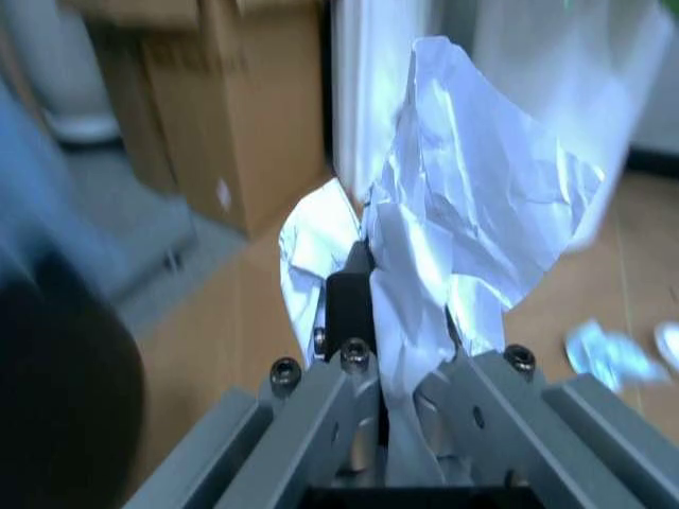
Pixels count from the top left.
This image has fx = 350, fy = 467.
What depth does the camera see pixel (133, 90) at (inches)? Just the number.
34.8

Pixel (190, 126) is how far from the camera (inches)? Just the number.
31.8

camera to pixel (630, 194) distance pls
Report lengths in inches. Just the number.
37.7

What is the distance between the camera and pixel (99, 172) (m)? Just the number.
1.151

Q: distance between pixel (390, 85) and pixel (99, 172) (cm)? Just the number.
99.4

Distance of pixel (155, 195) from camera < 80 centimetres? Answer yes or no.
No

